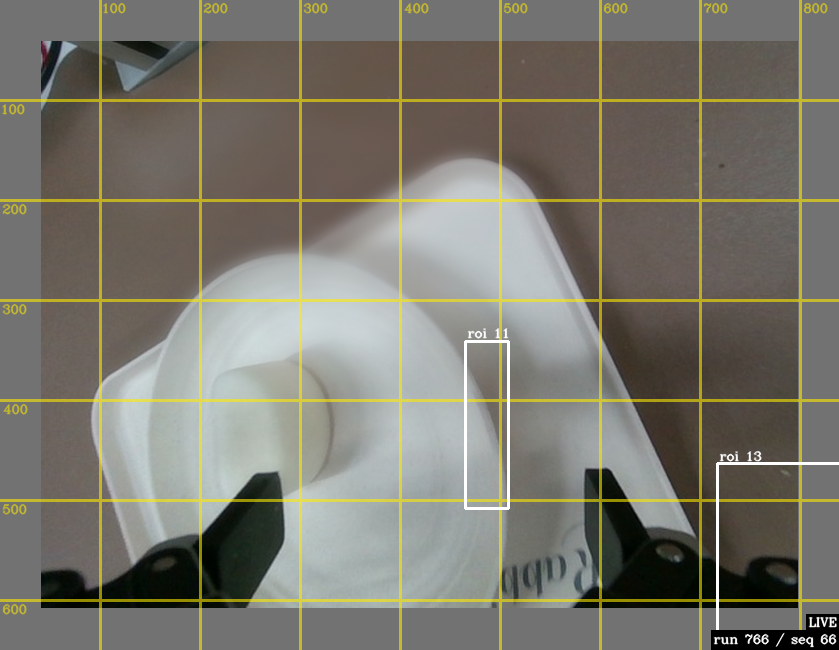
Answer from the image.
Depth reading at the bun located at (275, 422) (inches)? 8.4 in
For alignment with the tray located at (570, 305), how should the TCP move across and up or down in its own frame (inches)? right: 2.1 in; up: 1.9 in
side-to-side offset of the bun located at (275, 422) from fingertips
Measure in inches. left: 2.7 in
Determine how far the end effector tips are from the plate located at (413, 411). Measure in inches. 2.7 in
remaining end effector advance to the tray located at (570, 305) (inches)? 1.8 in
